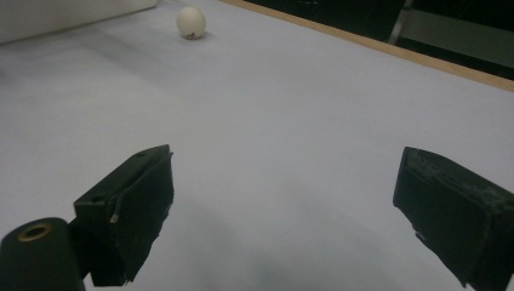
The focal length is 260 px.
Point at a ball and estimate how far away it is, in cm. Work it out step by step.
Location: (189, 22)
Edges: (176, 23), (205, 23)
Size in the image = 205 - 176 = 29 px
Real size ~ 3.9 cm
Distance = focal length * real size / size in the image = 260 * 3.9 / 29 = 35.0 cm
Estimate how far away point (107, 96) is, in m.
0.261
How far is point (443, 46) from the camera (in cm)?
140.5
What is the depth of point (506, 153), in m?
0.236
